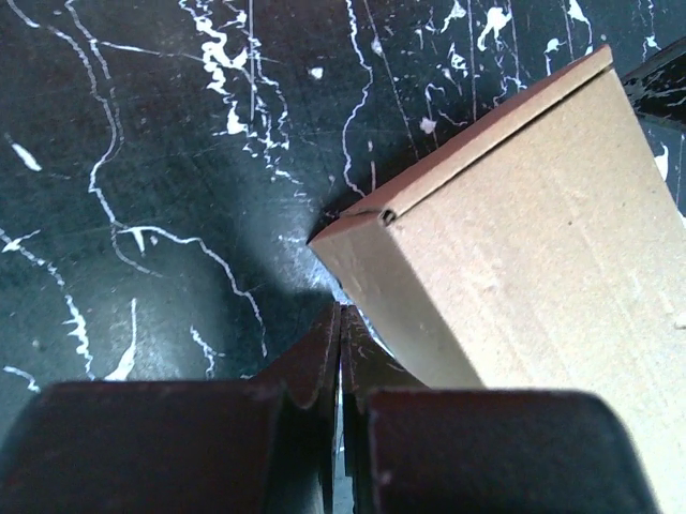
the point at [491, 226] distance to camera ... 4.8 inches
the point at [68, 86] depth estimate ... 5.3 inches
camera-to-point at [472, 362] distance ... 4.8 inches
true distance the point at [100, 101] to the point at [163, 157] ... 1.0 inches
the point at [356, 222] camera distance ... 5.0 inches
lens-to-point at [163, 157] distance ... 5.7 inches
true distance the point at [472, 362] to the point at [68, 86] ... 6.1 inches
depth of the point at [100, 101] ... 5.4 inches
